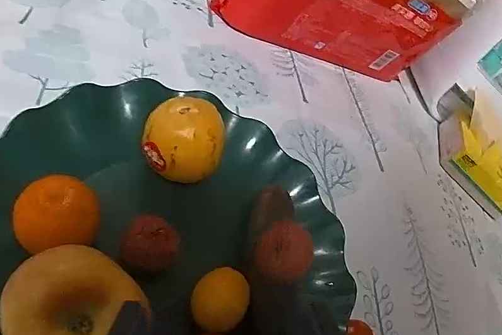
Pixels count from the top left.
- If the yellow fruit at pixel (184, 132) slid into the orange at pixel (55, 212), which way would the orange at pixel (55, 212) get knocked from the camera's view, right or left?
- left
- After mirroring the image top-to-bottom, which would appear higher, the yellow fruit at pixel (184, 132) or the orange at pixel (55, 212)?
- the orange
- To start with the leftmost of the two items in the image, which should the arm pick up, the yellow fruit at pixel (184, 132) or the orange at pixel (55, 212)?
- the orange
